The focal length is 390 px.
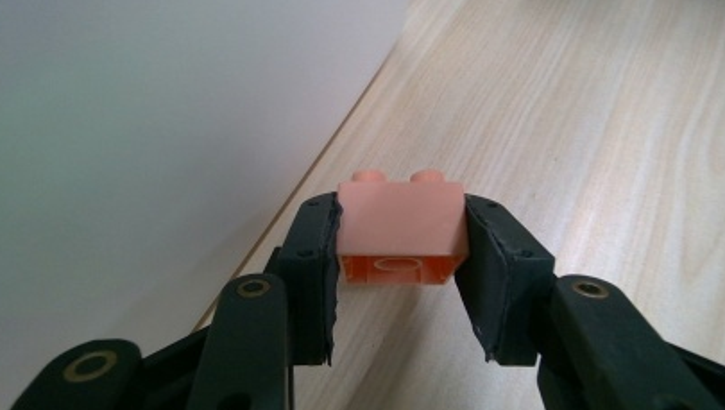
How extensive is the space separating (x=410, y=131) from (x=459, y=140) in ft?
0.065

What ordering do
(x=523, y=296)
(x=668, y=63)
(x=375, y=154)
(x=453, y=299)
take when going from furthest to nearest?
1. (x=668, y=63)
2. (x=375, y=154)
3. (x=453, y=299)
4. (x=523, y=296)

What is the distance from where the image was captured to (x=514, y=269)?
0.239 ft

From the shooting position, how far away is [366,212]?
0.097 meters

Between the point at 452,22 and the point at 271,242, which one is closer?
the point at 271,242

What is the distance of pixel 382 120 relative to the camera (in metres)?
0.160

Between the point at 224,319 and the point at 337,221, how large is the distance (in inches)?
1.49

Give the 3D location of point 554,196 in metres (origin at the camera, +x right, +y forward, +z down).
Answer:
(0.073, 0.146, -0.003)

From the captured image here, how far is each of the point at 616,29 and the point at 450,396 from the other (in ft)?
0.601

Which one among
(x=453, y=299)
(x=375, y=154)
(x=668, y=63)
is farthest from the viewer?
(x=668, y=63)

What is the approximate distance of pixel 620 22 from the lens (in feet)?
0.608

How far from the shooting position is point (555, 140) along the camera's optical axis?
0.515ft

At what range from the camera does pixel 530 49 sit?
178 millimetres

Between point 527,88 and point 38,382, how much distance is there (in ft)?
0.590

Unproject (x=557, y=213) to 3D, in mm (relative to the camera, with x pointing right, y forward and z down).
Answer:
(73, 143, 3)

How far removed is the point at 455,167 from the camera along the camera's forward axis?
15.2 centimetres

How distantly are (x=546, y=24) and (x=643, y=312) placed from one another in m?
0.135

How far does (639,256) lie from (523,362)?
0.293 ft

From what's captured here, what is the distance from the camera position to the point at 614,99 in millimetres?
166

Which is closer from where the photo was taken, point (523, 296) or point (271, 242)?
point (523, 296)

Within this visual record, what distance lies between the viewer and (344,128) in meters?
0.159

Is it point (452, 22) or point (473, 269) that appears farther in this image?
point (452, 22)

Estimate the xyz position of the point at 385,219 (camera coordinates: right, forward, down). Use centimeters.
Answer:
(0.6, 9.6, 0.4)
